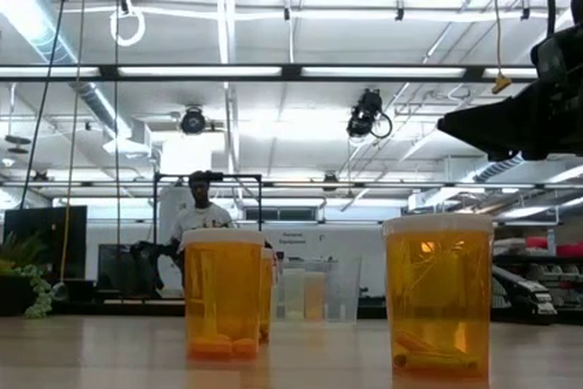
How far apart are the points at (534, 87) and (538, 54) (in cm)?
7.5
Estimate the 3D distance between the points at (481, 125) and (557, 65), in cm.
8.6
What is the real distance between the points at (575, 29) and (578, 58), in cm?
2.5
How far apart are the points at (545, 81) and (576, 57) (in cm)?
4.6
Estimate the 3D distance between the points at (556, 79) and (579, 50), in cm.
3.6
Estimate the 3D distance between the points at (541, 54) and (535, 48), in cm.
1.2
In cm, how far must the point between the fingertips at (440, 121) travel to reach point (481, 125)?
3.9
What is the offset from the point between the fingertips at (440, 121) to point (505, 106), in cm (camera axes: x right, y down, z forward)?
4.2, -0.3, -3.7
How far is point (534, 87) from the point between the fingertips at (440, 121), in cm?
7.9
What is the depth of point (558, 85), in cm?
41.6
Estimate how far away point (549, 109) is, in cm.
38.1
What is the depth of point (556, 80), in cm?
41.8
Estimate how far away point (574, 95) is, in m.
0.342
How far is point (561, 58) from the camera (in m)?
0.399
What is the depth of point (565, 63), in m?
0.397
